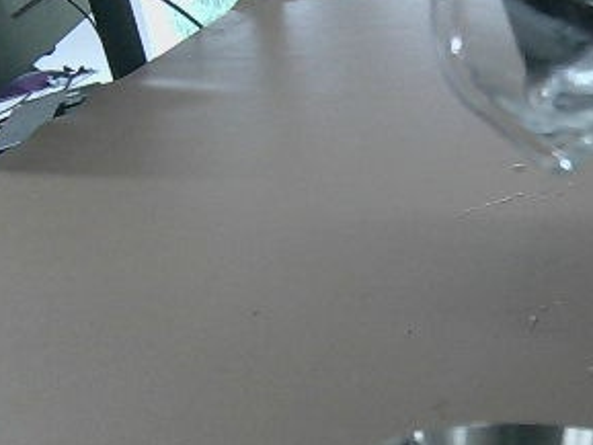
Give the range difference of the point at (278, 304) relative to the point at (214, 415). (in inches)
3.5 in
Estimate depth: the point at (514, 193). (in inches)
25.0 in
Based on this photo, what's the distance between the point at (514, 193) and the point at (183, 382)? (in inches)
10.4 in
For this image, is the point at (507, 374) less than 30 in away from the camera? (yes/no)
yes
